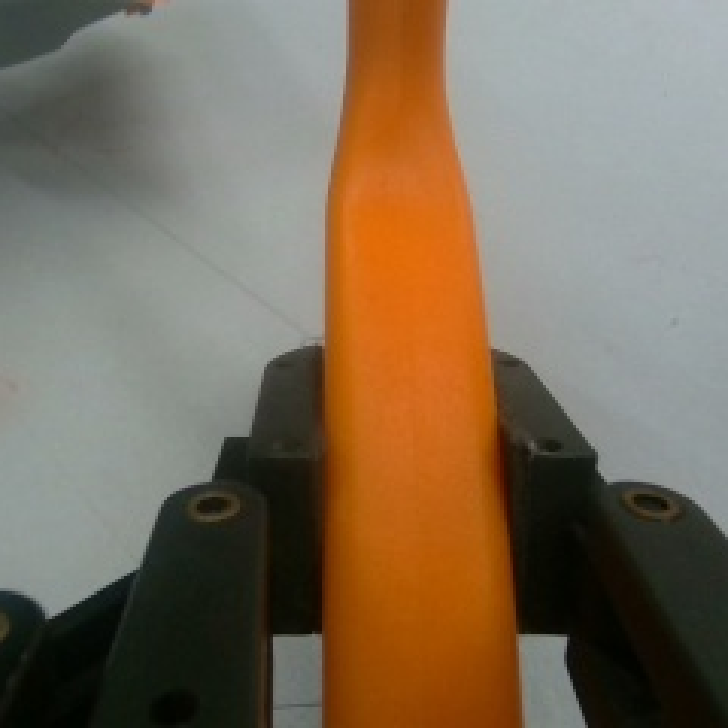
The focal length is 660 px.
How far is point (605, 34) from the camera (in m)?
0.330
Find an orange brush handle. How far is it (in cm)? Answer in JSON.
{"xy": [420, 620], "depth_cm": 7.3}
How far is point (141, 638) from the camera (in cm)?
5.2
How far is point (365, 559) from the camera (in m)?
0.076
